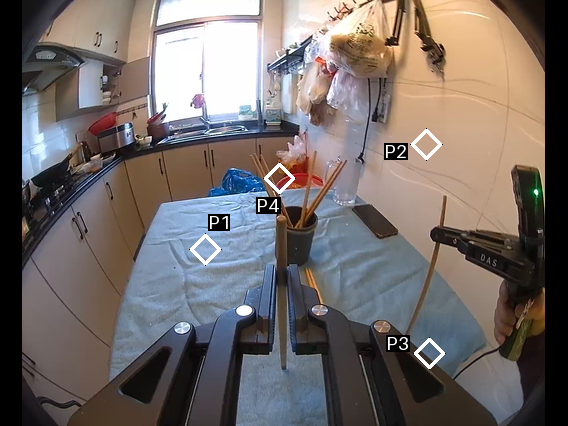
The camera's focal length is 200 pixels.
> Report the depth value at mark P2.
48.0 centimeters.
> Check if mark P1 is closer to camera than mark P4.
Yes.
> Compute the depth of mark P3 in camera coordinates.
21.4 centimeters.
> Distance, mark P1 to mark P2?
70.2 centimeters.
